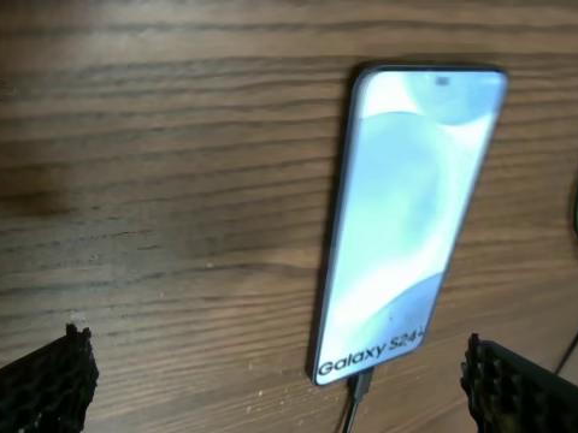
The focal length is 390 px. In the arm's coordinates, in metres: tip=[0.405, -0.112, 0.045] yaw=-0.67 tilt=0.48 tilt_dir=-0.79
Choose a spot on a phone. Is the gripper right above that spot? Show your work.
Phone: at (424, 108)
Going straight down, the gripper lands at: (207, 242)
Error right in the picture ≈ 0.084 m
Error up in the picture ≈ 0.040 m
Picture right, in the arm's axes = (cos(yaw), sin(yaw)) = (cos(-0.67), sin(-0.67)) = (0.784, -0.621)
Picture up, in the arm's axes = (-sin(yaw), cos(yaw)) = (0.621, 0.784)
Move = error right · picture right + error up · picture up = 0.084 · (0.784, -0.621) + 0.040 · (0.621, 0.784) = (0.091, -0.021) m
Target = tip + move = (0.405, -0.112) + (0.091, -0.021) = (0.496, -0.133) m
Distance to move = √(0.091² + (-0.021)²) = 0.093 m
Lined up (within 0.02 m)? 0.093 ≥ 0.02, so no
